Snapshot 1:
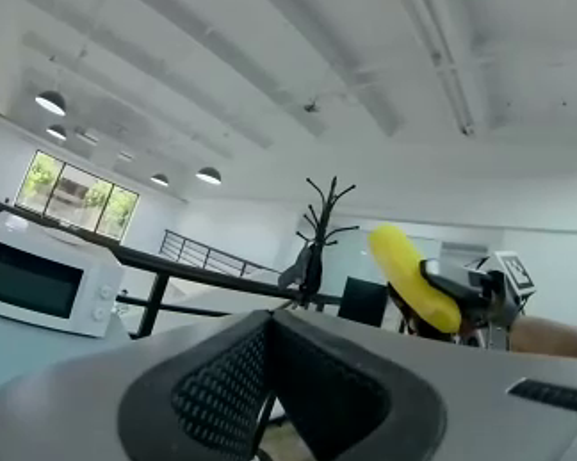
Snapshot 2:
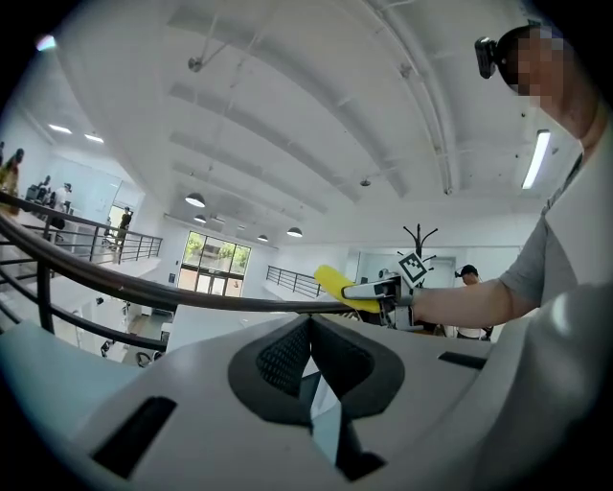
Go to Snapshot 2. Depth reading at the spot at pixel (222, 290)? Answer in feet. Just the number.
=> 21.6
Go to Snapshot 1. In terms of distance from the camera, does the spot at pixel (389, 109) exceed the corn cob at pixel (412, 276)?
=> yep
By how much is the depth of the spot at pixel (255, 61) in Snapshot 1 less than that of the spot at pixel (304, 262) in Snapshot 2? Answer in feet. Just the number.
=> 8.6
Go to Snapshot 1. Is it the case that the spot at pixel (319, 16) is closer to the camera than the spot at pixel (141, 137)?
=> yep
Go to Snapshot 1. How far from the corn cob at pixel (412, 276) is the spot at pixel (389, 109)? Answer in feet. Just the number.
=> 13.1
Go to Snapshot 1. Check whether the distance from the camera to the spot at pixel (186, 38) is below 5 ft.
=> nope
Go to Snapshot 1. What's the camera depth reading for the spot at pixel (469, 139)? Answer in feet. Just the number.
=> 11.2
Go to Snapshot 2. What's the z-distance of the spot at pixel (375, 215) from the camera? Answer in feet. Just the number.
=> 14.1
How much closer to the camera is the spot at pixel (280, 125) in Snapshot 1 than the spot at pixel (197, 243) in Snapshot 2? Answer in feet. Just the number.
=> 3.4
